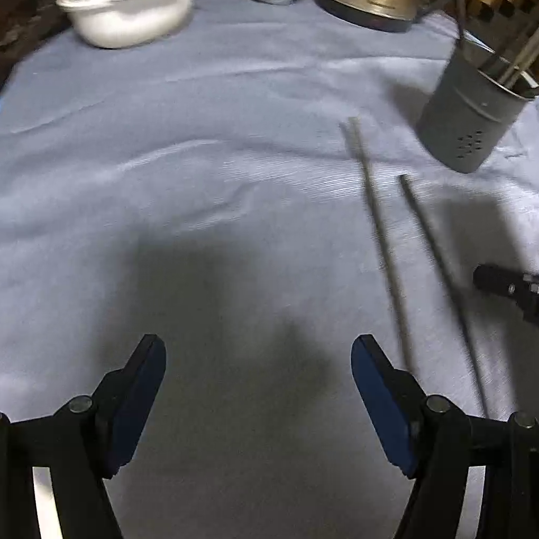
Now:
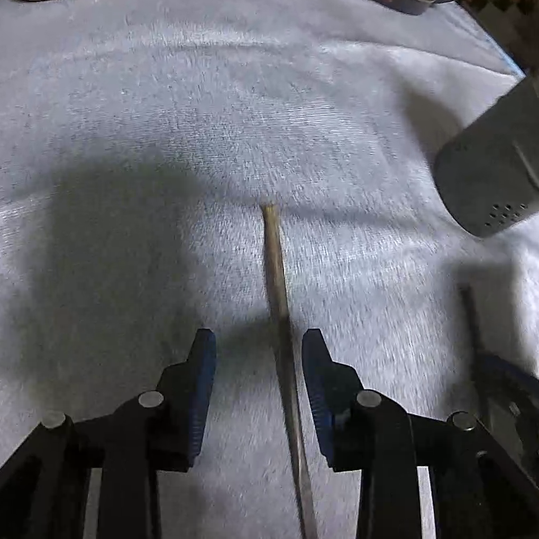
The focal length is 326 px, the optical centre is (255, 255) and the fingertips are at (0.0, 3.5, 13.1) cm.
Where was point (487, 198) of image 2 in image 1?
[451, 134]
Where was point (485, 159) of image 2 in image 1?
[447, 111]
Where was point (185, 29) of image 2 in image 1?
[231, 63]
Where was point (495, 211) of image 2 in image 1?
[461, 144]
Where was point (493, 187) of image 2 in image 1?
[453, 126]
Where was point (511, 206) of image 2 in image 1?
[471, 135]
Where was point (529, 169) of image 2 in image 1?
[470, 102]
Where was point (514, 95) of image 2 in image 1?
[449, 62]
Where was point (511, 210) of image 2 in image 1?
[472, 139]
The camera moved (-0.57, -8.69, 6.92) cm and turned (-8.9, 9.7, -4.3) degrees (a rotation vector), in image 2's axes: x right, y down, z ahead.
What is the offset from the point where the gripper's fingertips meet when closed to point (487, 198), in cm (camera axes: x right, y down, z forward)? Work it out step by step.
In image 1: (451, 134)
Lens distortion: too large to triangulate
Depth ≈ 15.8 cm
Right of the camera ≈ 14.0 cm
Down from the camera ≈ -3.4 cm
Offset = (right, down, depth) − fingertips = (14.0, -3.4, 15.8) − (0.0, 3.5, 13.1) = (14.0, -6.9, 2.7) cm
If I closed now, would that point be between the fingertips? no
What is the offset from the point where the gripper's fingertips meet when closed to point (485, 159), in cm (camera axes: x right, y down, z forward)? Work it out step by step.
In image 1: (447, 111)
Lens distortion: too large to triangulate
Depth ≈ 14.8 cm
Right of the camera ≈ 13.3 cm
Down from the camera ≈ -5.6 cm
Offset = (right, down, depth) − fingertips = (13.3, -5.6, 14.8) − (0.0, 3.5, 13.1) = (13.3, -9.1, 1.7) cm
If I closed now, would that point be between the fingertips? no
